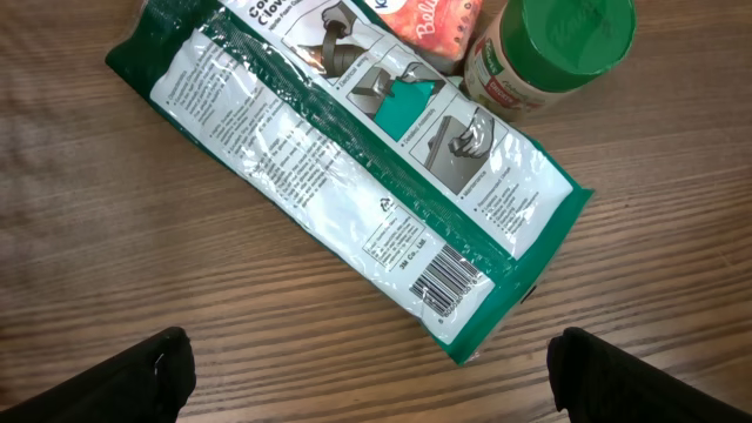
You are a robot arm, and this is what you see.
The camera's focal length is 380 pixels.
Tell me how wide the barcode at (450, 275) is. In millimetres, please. It measures about 36 millimetres.
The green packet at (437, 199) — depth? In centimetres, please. Looks like 22.4 centimetres.
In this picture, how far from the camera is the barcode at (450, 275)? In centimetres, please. 23.0 centimetres.
